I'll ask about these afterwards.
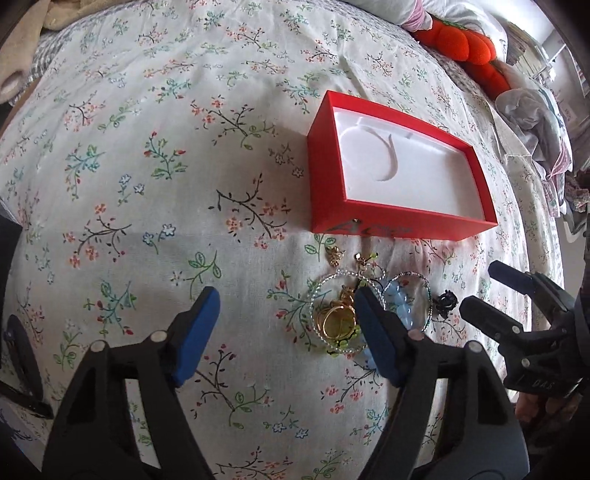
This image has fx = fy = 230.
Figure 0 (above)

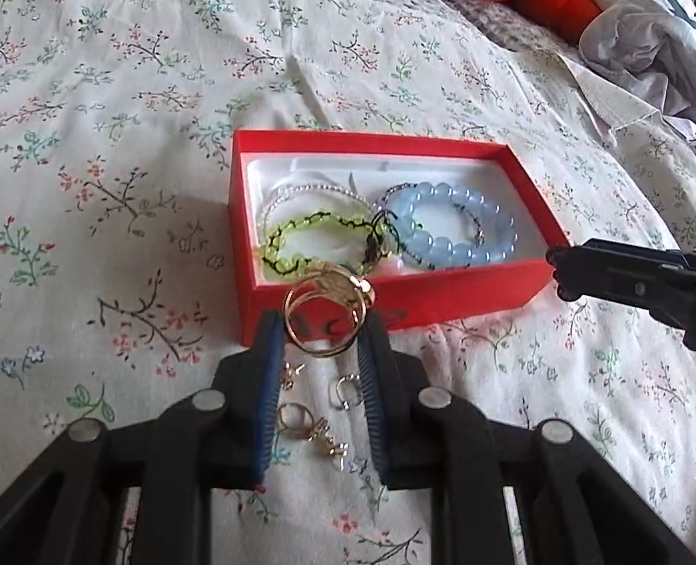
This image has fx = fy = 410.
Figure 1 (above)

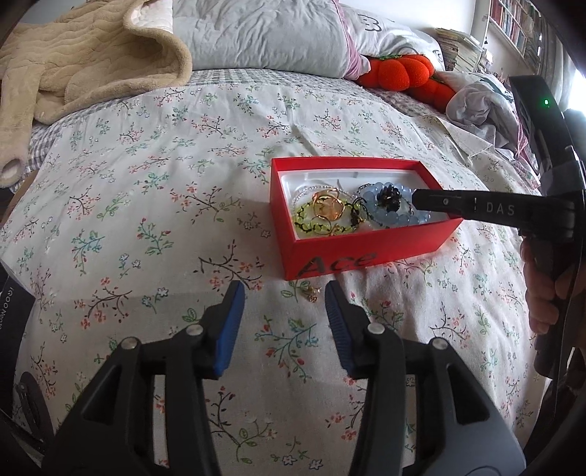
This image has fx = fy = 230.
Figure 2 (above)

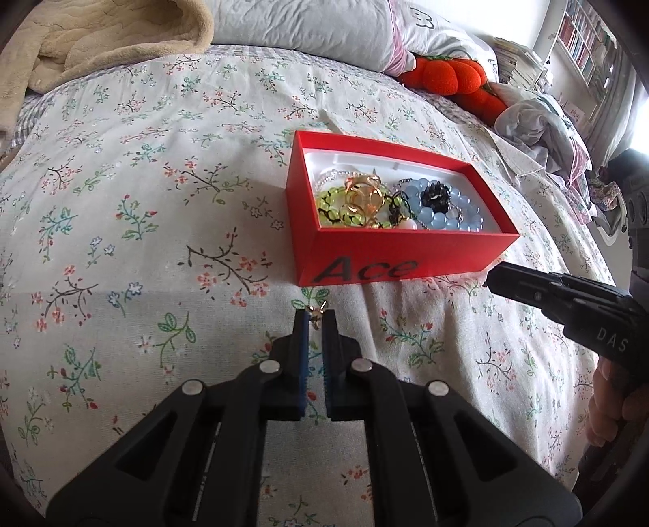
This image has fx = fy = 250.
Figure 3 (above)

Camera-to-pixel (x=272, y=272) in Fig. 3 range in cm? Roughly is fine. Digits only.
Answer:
15
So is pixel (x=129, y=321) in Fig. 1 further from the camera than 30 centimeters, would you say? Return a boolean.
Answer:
false
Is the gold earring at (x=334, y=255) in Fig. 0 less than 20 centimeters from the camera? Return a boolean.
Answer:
true
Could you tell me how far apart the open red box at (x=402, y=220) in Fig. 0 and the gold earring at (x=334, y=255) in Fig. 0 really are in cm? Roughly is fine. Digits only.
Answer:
6
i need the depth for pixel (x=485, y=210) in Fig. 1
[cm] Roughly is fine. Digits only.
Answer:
23
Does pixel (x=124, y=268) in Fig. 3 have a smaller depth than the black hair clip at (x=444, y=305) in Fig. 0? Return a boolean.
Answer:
true
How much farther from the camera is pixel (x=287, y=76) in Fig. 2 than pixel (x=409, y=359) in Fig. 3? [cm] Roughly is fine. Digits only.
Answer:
40
